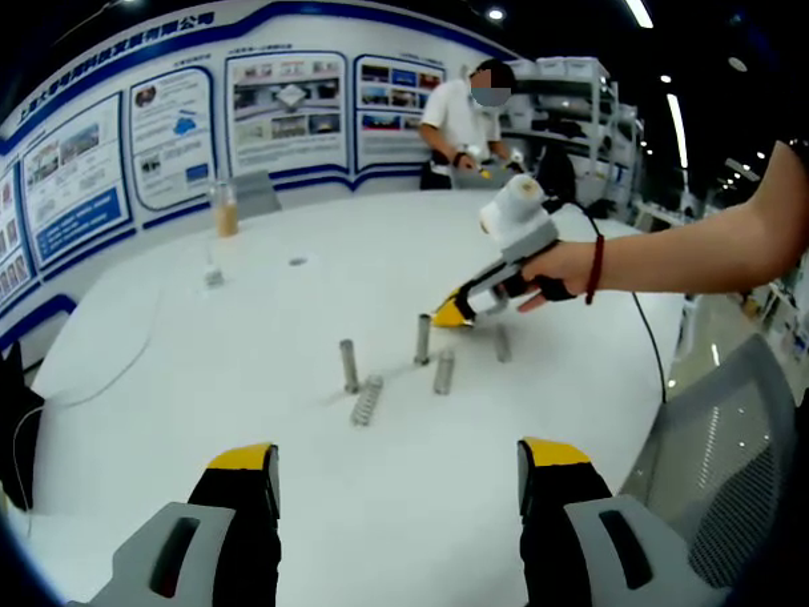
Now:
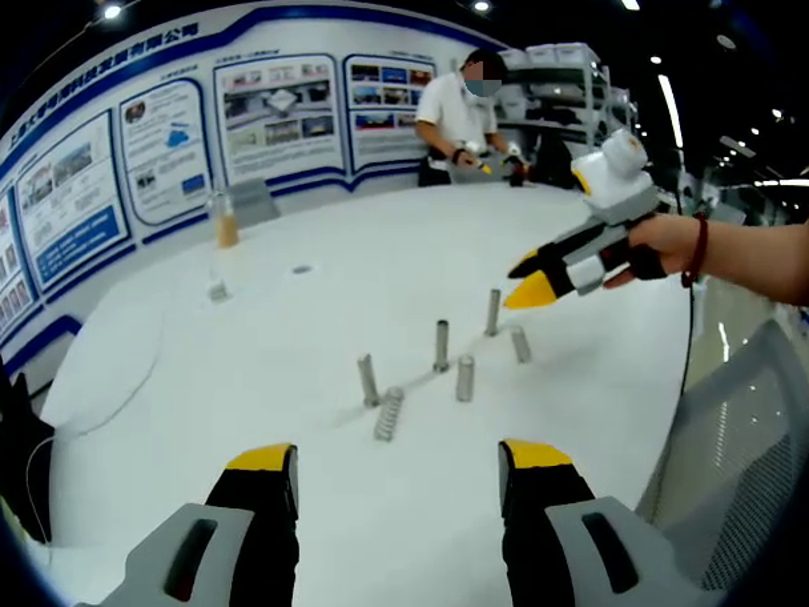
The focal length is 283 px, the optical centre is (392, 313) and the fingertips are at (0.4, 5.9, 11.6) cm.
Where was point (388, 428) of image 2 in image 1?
[366, 414]
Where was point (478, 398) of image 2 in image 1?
[456, 391]
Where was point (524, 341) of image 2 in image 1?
[504, 340]
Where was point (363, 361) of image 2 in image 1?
[346, 348]
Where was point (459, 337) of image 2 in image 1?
[441, 332]
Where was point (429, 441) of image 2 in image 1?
[404, 428]
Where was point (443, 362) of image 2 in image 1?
[424, 356]
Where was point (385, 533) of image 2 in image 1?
[357, 515]
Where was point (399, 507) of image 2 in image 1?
[372, 491]
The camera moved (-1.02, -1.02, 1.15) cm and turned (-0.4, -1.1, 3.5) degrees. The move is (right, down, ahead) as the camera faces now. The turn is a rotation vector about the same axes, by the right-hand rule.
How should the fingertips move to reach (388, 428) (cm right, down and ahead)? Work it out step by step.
Same point in image 1: (366, 414)
Lens distortion: too large to triangulate
Depth by eye ≈ 22.9 cm
Right of the camera ≈ -0.4 cm
Down from the camera ≈ 10.0 cm
Offset = (right, down, depth) − fingertips = (-0.4, 10.0, 22.9) − (0.4, 5.9, 11.6) = (-0.8, 4.1, 11.3) cm
Is that point where the fingertips would close? no
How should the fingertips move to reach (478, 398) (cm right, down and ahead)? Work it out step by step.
Same point in image 1: (456, 391)
Lens distortion: too large to triangulate
Depth by eye ≈ 25.1 cm
Right of the camera ≈ 8.1 cm
Down from the camera ≈ 8.1 cm
Offset = (right, down, depth) − fingertips = (8.1, 8.1, 25.1) − (0.4, 5.9, 11.6) = (7.7, 2.2, 13.5) cm
Is that point where the fingertips would close? no
